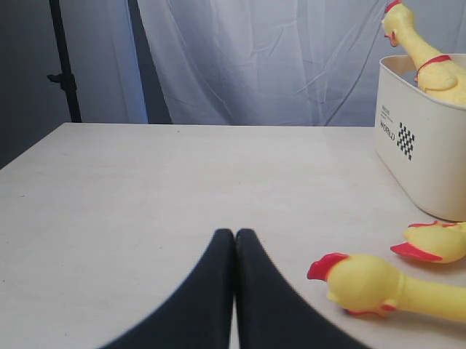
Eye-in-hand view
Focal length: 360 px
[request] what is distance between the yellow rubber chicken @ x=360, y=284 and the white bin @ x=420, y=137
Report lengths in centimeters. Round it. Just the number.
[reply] 21
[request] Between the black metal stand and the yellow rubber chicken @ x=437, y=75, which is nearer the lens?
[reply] yellow rubber chicken
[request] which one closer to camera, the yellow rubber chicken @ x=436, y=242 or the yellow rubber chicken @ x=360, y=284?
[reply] yellow rubber chicken @ x=360, y=284
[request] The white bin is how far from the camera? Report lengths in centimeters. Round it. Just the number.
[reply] 42
